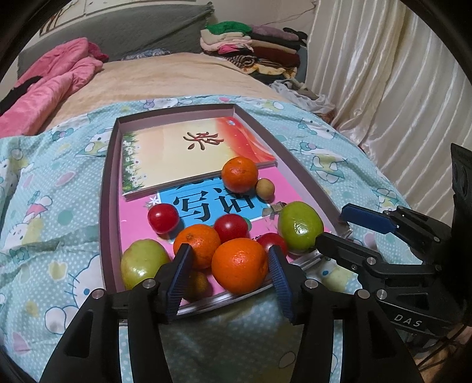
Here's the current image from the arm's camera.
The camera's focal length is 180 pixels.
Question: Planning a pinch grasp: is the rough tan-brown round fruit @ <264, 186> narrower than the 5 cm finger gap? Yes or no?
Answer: Yes

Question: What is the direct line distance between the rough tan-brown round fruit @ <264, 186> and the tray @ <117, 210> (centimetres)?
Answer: ~16.3 cm

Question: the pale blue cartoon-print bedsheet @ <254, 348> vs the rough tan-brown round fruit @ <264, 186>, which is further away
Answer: The rough tan-brown round fruit

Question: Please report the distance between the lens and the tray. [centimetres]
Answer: ~16.6 cm

